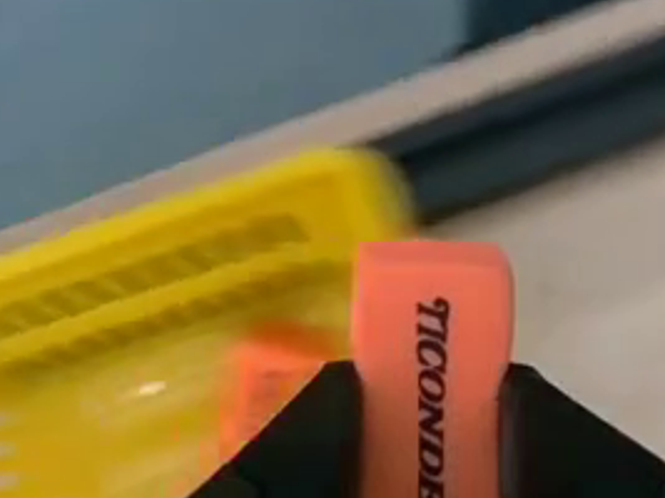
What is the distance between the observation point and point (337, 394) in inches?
3.61

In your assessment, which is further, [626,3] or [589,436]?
[626,3]

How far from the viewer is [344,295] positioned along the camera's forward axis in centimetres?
18.3

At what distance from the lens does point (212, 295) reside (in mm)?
176

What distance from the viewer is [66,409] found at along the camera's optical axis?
0.192 m

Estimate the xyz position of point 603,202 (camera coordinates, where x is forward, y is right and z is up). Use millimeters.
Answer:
(187, 63, 11)

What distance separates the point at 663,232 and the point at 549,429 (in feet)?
0.376

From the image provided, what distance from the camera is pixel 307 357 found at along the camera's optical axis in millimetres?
176

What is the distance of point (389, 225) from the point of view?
0.141 meters

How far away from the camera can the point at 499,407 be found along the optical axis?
0.094m

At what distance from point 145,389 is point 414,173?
81 mm

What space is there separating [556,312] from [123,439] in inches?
4.12

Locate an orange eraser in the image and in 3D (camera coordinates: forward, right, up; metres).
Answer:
(429,456), at (0.092, 0.011, -0.024)

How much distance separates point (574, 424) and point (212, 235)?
8.4cm

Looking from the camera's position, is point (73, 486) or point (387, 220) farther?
point (73, 486)

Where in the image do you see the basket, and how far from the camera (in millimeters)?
(80, 382), 193 millimeters

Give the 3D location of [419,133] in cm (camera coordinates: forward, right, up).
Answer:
(18.7, 2.0, 2.7)

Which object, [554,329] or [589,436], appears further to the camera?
[554,329]

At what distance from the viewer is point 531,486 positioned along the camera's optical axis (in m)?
0.083
